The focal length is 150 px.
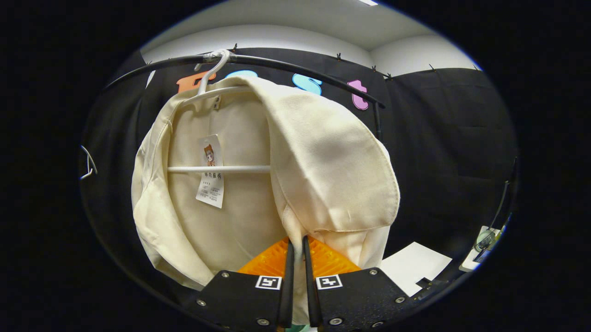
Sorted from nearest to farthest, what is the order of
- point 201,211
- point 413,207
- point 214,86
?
1. point 214,86
2. point 201,211
3. point 413,207

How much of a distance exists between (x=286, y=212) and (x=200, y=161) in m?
0.13

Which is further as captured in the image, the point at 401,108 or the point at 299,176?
the point at 401,108

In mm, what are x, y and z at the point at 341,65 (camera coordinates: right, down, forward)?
(367, -927, 881)

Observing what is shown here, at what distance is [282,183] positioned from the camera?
5.06 inches

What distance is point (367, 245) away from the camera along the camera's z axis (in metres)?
0.11

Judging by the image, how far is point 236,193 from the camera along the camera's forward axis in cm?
16.2

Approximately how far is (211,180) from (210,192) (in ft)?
0.06

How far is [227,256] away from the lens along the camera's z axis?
0.17 meters

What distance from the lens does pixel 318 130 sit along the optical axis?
11.2 centimetres

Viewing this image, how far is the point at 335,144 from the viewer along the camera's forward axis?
110 millimetres

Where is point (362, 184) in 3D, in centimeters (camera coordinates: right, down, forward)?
(5.3, 1.7, 10.9)

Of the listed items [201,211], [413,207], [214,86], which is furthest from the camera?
[413,207]

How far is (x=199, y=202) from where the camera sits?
16.8 cm

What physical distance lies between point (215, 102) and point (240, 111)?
46 mm

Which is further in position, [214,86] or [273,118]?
[214,86]

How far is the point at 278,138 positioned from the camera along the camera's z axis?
0.380 feet

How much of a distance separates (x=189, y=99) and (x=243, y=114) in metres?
0.09

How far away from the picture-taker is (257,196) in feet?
0.53

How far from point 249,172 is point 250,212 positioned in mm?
56

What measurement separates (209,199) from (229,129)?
0.10m

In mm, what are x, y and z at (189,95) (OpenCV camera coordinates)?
(-145, -111, 140)
